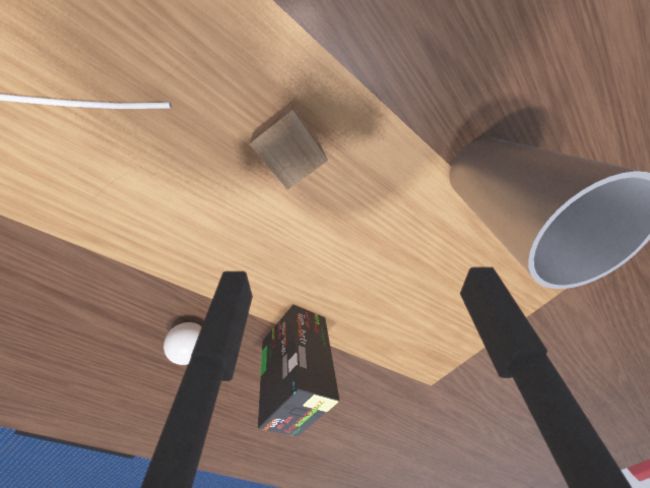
| closest to lens, the cup @ (539, 192) or the block @ (287, 146) | The cup. |
| farther of pixel (64, 62) and the box @ (296, 373) | The box @ (296, 373). |
| camera proximity pixel (637, 353) vs pixel (233, 209) | Pixel (233, 209). |
